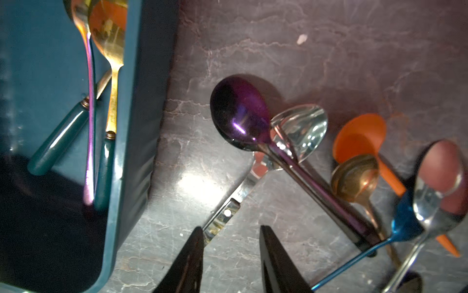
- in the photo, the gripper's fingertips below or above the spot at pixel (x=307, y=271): Above
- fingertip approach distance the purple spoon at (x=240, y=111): 5.7 centimetres
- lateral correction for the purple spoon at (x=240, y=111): Right 0.6 centimetres
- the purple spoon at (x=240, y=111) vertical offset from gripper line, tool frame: Up 5.3 centimetres
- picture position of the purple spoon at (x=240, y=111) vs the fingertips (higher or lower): Higher
